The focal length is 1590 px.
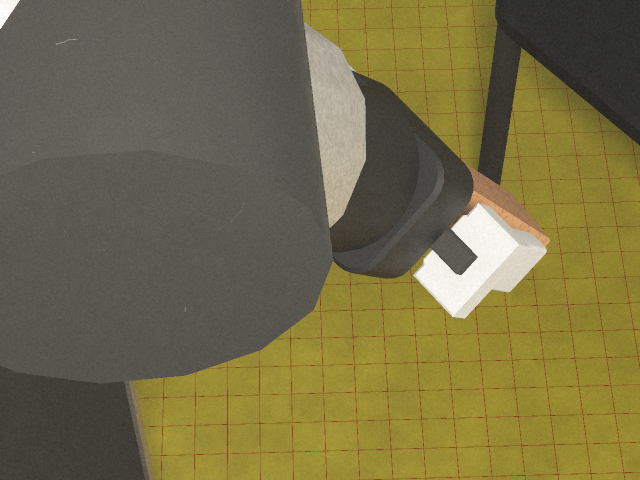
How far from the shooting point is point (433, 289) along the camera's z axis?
1.794 feet

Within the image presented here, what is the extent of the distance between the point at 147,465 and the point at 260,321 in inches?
36.14

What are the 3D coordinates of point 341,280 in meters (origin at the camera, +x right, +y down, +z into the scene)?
(0.026, 0.050, 1.951)

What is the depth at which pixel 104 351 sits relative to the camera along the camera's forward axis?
0.404m

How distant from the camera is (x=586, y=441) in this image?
1828mm

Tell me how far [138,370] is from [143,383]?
147.3 centimetres

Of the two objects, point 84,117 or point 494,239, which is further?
point 494,239

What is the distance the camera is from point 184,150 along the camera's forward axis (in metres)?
0.341

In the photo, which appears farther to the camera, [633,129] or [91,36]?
[633,129]

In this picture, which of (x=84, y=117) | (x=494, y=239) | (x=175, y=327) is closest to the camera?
(x=84, y=117)

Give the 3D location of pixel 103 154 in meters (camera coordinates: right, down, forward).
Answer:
(-0.046, -0.018, 0.337)

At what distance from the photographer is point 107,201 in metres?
0.351

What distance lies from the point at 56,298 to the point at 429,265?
195mm

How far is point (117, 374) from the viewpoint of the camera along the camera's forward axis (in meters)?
0.414

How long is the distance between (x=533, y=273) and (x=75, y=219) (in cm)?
163.3

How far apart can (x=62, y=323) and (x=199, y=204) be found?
0.058 m

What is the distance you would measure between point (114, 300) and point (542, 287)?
5.229 ft

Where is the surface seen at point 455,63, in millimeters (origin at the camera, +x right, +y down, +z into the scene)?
(183, -238, 2144)

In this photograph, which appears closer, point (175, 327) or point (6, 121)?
point (6, 121)

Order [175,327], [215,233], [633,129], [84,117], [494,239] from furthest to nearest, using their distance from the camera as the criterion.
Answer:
[633,129]
[494,239]
[175,327]
[215,233]
[84,117]

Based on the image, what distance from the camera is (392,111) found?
0.506 metres

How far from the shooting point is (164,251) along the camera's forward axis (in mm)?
369

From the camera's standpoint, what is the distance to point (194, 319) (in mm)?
396
